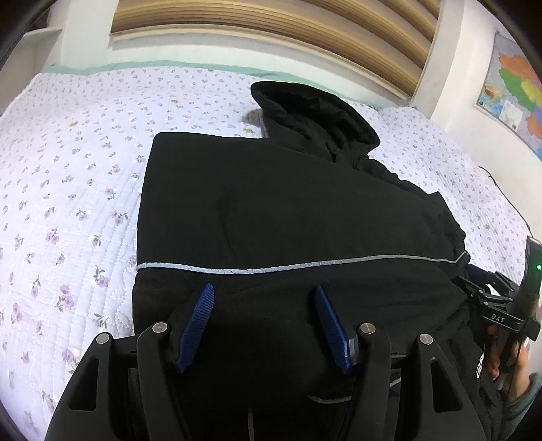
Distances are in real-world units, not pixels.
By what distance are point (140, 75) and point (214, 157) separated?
60.3 centimetres

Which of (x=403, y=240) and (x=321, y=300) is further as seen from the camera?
(x=403, y=240)

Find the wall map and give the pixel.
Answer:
(515, 92)

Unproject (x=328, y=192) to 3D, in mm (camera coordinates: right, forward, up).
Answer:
(54, 179, 34)

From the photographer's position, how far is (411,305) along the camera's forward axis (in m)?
0.132

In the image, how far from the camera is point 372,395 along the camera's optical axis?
0.039 meters

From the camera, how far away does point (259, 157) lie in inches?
7.34

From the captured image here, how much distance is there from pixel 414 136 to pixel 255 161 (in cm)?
78.8

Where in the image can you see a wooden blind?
(271,37)

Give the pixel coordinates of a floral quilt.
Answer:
[68, 204]

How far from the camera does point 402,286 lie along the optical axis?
138 mm

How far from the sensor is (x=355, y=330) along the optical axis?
0.240ft

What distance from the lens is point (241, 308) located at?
0.104 m

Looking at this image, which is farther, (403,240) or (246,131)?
(246,131)

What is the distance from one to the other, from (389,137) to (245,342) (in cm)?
80.0

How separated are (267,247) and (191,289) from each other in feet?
0.176

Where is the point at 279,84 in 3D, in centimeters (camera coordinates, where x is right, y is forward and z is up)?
(2.3, 31.1, 26.4)

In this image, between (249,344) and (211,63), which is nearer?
(249,344)

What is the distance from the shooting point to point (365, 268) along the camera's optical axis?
0.455 feet

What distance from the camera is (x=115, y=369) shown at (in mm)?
48
